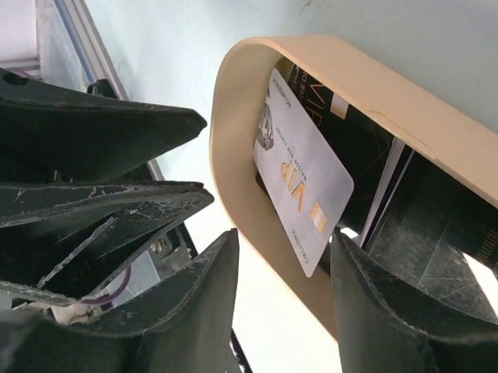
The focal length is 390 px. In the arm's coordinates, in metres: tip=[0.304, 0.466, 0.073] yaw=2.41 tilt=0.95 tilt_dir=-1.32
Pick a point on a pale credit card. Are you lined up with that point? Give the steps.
Pale credit card: pixel (307, 179)
Where the gripper would land, going straight down: (316, 222)
Error right in the image ~ -0.011 m
Error up in the image ~ 0.014 m
Image right, in the arm's axes = (cos(yaw), sin(yaw)) = (cos(2.41), sin(2.41)) = (-0.744, 0.668)
Image up, in the arm's axes = (-sin(yaw), cos(yaw)) = (-0.668, -0.744)
Move = error right * image right + error up * image up = -0.011 * (-0.744, 0.668) + 0.014 * (-0.668, -0.744) = (-0.001, -0.018) m
New position = tip + move = (0.304, 0.466) + (-0.001, -0.018) = (0.303, 0.448) m
Length of the move = sqrt((-0.001)**2 + (-0.018)**2) = 0.018 m
Lined up (within 0.02 m)? 0.018 < 0.02, so yes
